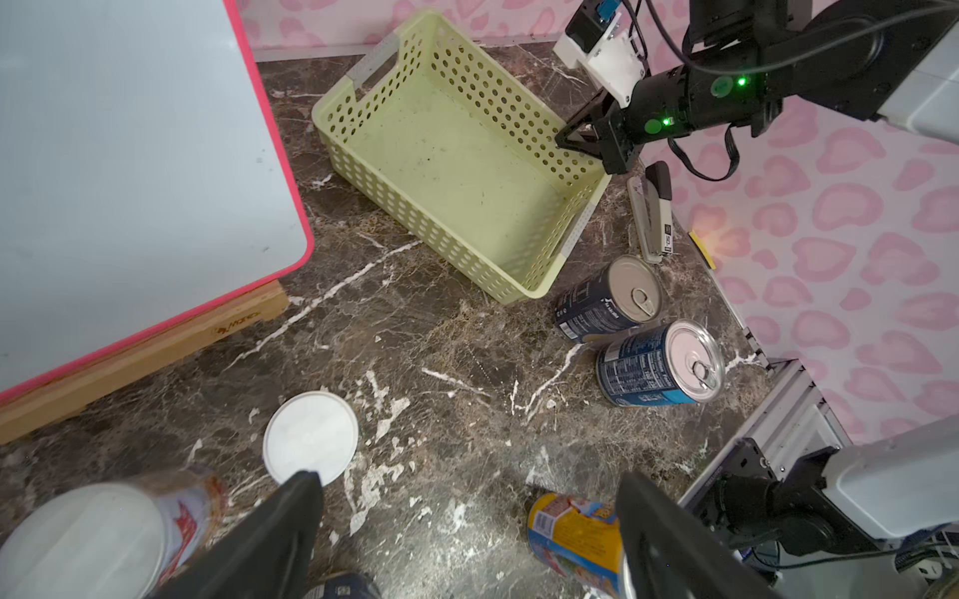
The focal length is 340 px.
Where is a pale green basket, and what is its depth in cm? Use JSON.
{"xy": [456, 155], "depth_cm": 46.8}
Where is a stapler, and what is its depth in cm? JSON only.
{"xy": [651, 213], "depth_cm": 54.6}
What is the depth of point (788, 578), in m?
0.450
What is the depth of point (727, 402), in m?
0.517
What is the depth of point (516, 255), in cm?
45.7
